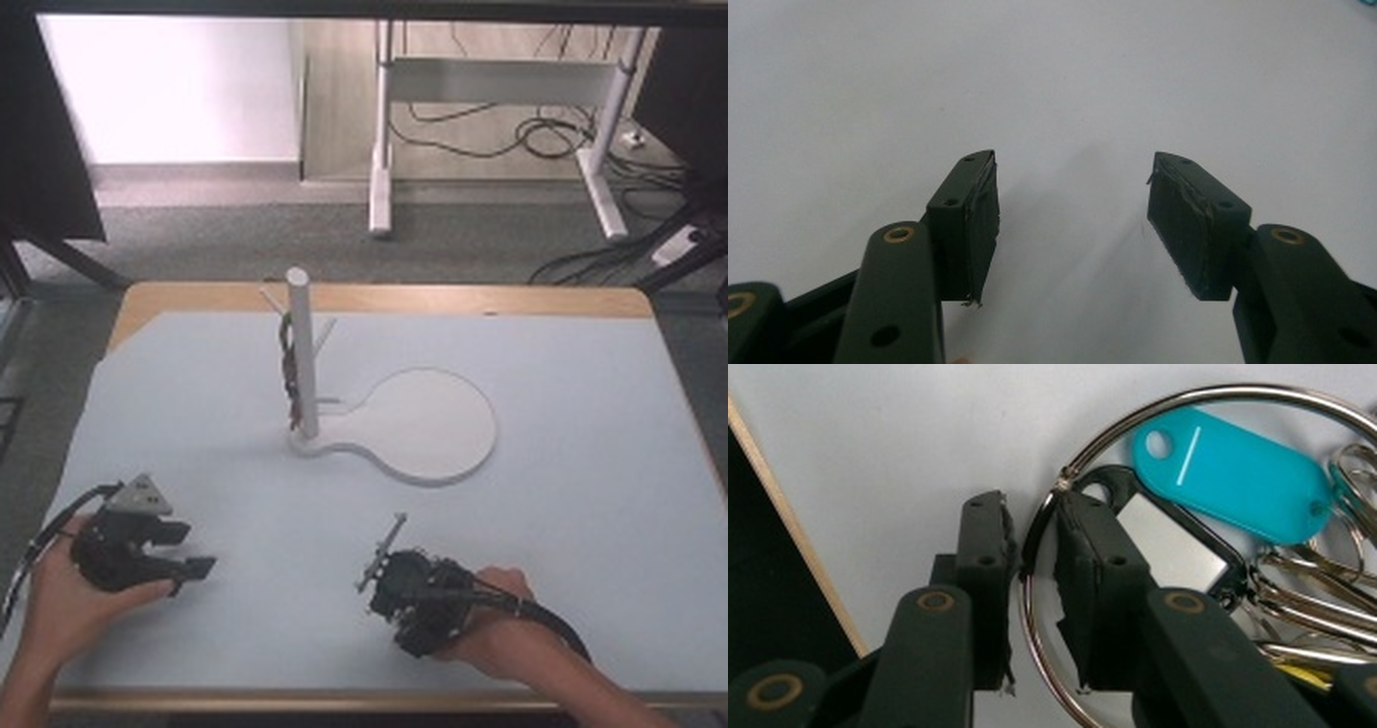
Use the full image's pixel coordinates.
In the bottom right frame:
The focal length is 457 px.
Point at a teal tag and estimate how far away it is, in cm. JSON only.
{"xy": [1229, 476], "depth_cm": 10.0}
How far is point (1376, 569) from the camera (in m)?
0.103
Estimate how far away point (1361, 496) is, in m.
0.098
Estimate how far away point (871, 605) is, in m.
0.114
